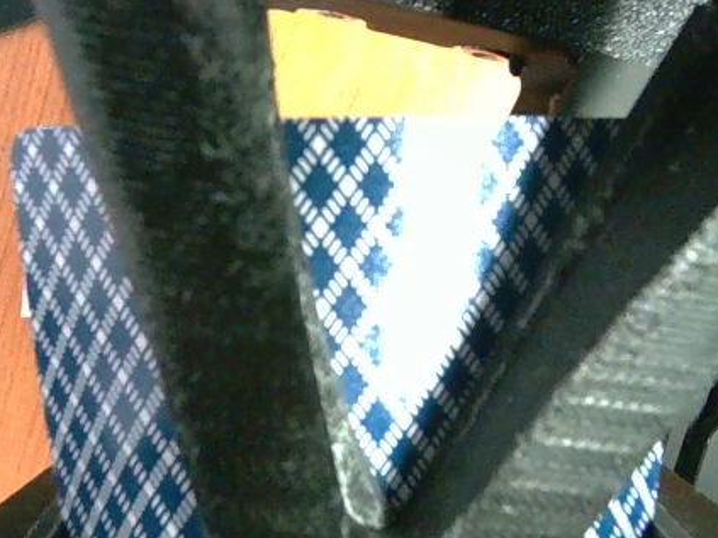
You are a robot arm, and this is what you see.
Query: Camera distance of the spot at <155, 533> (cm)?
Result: 6.2 cm
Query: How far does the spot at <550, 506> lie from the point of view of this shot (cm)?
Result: 5.0 cm
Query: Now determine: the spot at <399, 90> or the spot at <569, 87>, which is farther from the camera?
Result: the spot at <399, 90>
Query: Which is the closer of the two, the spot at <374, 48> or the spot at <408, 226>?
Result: the spot at <408, 226>
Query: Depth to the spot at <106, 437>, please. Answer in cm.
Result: 6.3 cm
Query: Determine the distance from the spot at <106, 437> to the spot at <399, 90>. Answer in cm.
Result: 19.7 cm
